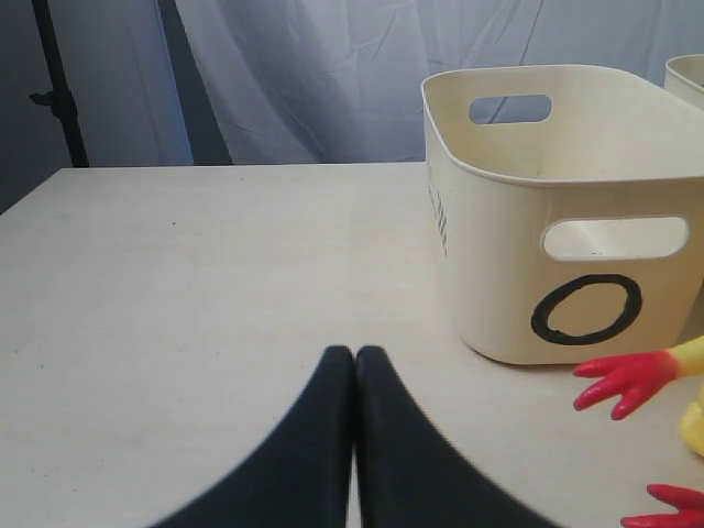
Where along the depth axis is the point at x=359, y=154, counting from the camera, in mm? 918 mm
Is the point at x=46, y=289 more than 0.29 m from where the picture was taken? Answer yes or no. yes
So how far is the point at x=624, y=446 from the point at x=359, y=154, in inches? 26.3 in
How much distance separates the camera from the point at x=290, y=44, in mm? 851 mm
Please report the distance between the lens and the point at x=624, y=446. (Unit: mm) 322 mm
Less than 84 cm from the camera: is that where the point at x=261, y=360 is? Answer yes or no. yes
